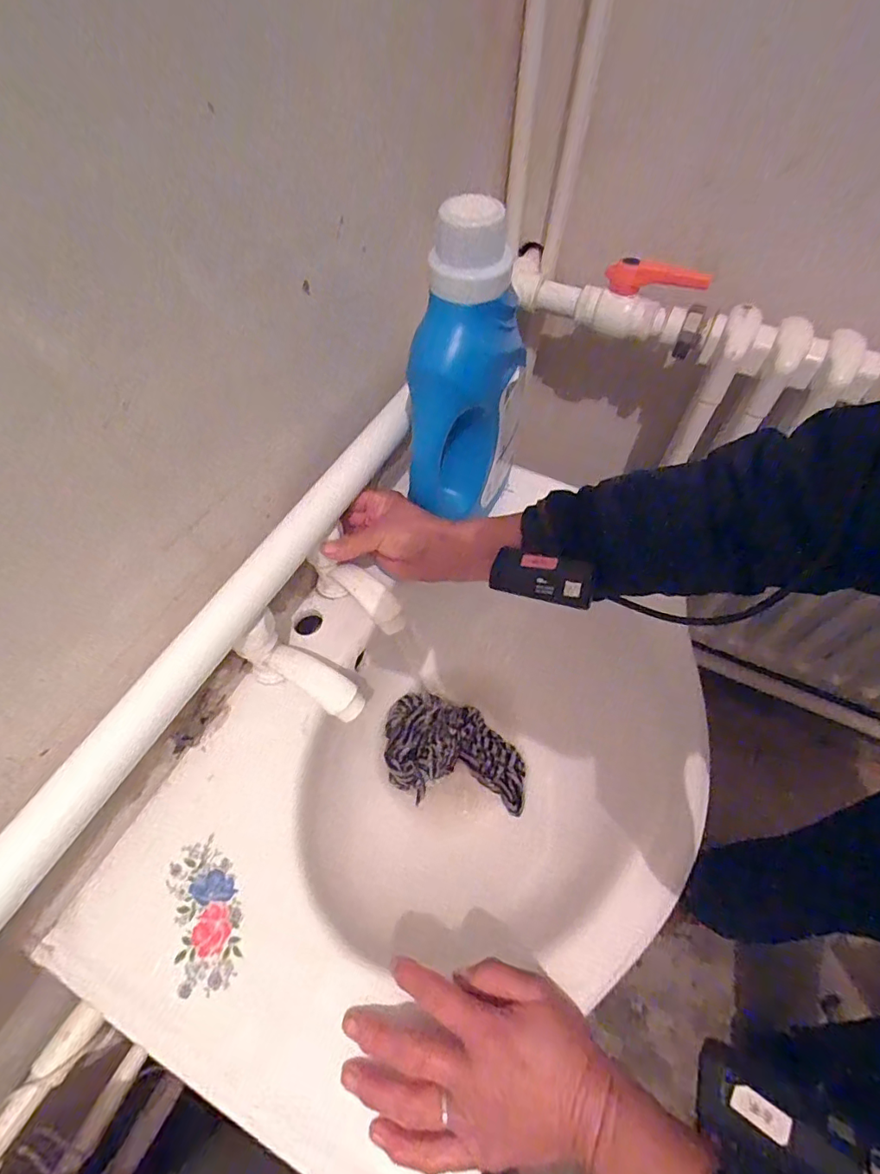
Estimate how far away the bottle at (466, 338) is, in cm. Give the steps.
Opposite edges: (495, 200), (440, 518)
Physical size ≈ 27.2 cm
Size in the image = √((495 − 440)² + (518 − 200)²) = 323 px
Focal length ≈ 510 px
Depth = focal length × physical size ÷ size in the image = 510 × 27.2 ÷ 323 = 42.9 cm
